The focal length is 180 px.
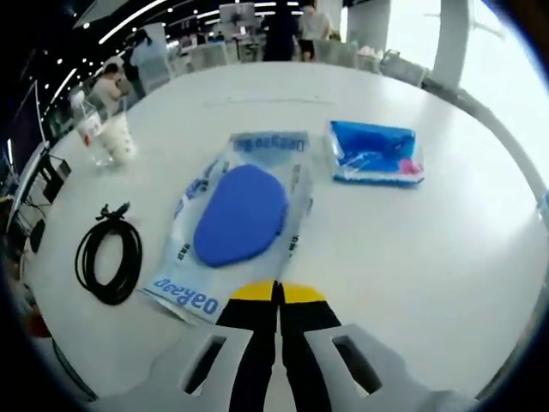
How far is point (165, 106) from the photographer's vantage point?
395 mm

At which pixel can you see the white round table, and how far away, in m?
(429, 257), 0.129 m

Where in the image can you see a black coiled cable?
(109, 262)

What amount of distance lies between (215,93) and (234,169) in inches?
14.24

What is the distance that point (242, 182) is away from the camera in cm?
17.5

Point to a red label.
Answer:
(88,129)

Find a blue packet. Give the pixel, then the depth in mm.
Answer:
(373,152), 198 mm

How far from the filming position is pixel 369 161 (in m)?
0.195

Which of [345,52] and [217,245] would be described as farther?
[345,52]

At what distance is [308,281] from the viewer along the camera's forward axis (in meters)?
0.129

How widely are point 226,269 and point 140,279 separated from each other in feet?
0.306

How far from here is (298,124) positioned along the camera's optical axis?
26.9 cm

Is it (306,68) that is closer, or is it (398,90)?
(398,90)

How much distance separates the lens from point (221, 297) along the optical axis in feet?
0.380

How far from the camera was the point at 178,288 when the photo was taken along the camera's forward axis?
0.376 feet

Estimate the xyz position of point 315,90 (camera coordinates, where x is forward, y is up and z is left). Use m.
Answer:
(0.386, 0.279, -0.093)

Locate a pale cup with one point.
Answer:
[120,137]

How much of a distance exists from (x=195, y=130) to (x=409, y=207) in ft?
1.106

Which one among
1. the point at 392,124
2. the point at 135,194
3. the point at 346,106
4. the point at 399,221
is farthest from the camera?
the point at 346,106

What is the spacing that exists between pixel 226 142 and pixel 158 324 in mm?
238

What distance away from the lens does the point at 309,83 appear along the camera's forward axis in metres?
0.427

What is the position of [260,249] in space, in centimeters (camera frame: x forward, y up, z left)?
(13.5, -3.6, 1.3)
